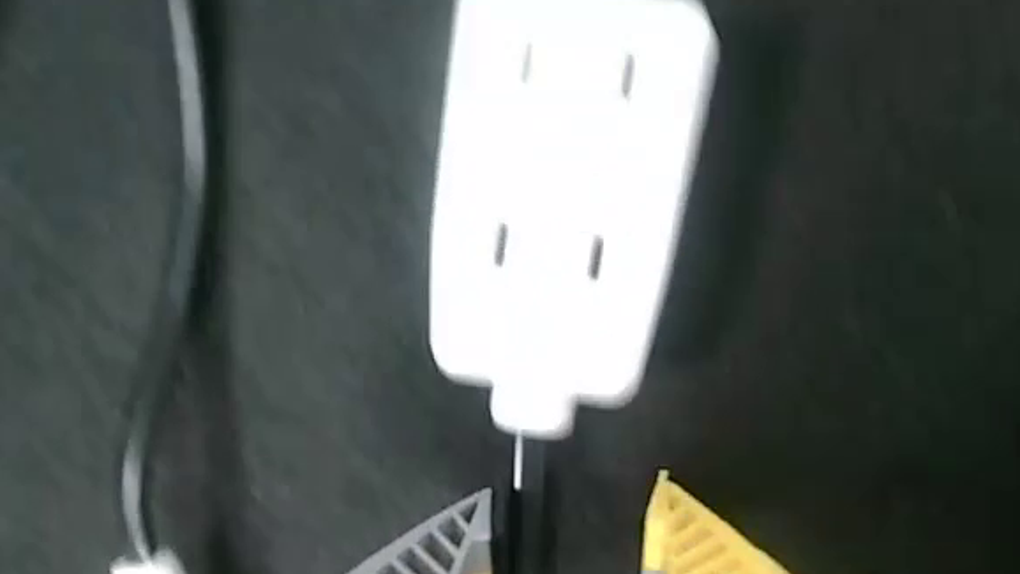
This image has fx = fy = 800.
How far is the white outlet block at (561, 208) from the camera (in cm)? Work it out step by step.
True size ≈ 2.9 cm
Edge pixels: (435, 192), (680, 223)
Apparent size = sqrt((680 - 435)^2 + (223 - 192)^2) = 247 px
Distance from the camera = focal length * true size / apparent size = 800 * 2.9 / 247 = 9.4 cm
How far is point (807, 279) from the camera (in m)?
0.110
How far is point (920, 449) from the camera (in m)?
0.114
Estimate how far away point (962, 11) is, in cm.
10.1
